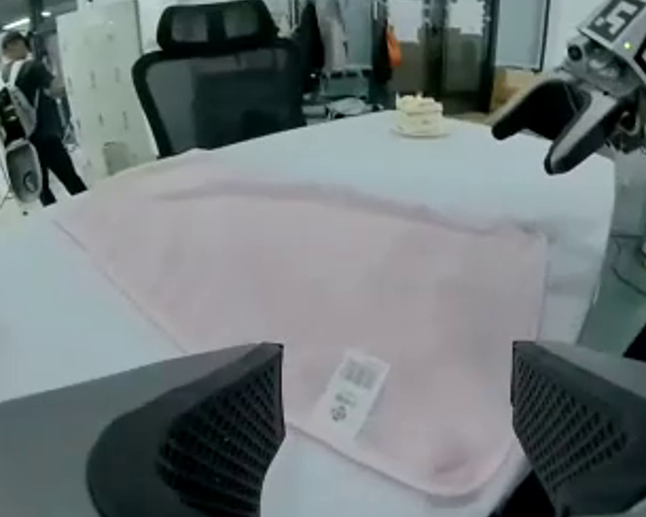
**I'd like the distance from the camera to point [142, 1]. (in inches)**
96.9 inches

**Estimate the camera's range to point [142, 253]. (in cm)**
36.9 centimeters

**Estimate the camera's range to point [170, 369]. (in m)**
0.076 meters

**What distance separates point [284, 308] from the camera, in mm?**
282 millimeters

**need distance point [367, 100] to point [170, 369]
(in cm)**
413.7 centimeters

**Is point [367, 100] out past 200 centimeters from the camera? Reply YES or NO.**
YES

